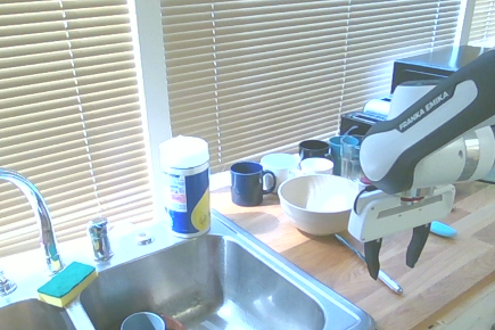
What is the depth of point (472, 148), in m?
0.581
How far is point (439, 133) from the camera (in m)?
0.501
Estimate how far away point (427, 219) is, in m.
0.770
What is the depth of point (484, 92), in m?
0.448
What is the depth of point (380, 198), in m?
0.719
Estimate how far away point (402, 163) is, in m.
0.558
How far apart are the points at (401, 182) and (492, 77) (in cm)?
17.4
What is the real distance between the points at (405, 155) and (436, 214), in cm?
28.9
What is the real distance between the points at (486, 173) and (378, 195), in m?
0.161
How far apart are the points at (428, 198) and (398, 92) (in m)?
0.204
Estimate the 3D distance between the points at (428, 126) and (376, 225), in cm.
25.8
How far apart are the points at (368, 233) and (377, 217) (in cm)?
3.0
